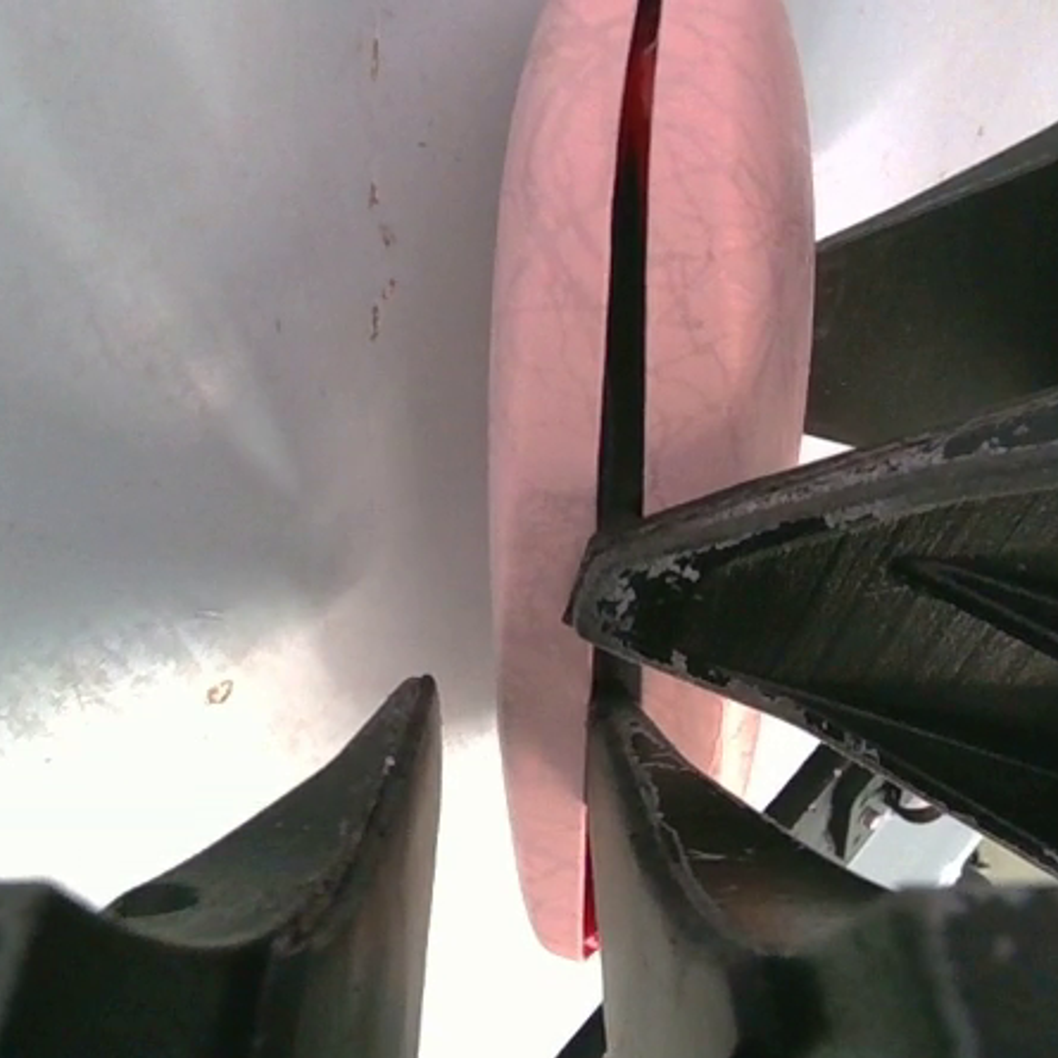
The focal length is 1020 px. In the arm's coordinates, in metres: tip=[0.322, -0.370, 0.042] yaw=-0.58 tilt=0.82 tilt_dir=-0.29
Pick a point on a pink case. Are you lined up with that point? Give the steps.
Pink case: pixel (731, 153)
Where the gripper would land, going straight down: (387, 609)
Gap right in the picture ≈ 0.020 m
Gap up in the picture ≈ 0.075 m
Picture right, in the arm's axes = (cos(yaw), sin(yaw)) = (cos(-0.58), sin(-0.58)) = (0.836, -0.548)
Picture up, in the arm's axes = (-sin(yaw), cos(yaw)) = (0.548, 0.836)
Move = gap right × picture right + gap up × picture up = 0.020 × (0.836, -0.548) + 0.075 × (0.548, 0.836) = (0.058, 0.052) m
Target = tip + move = (0.322, -0.370) + (0.058, 0.052) = (0.380, -0.318) m
Distance to move = √(0.058² + 0.052²) = 0.078 m
Lined up (within 0.02 m)? 0.078 ≥ 0.02, so no
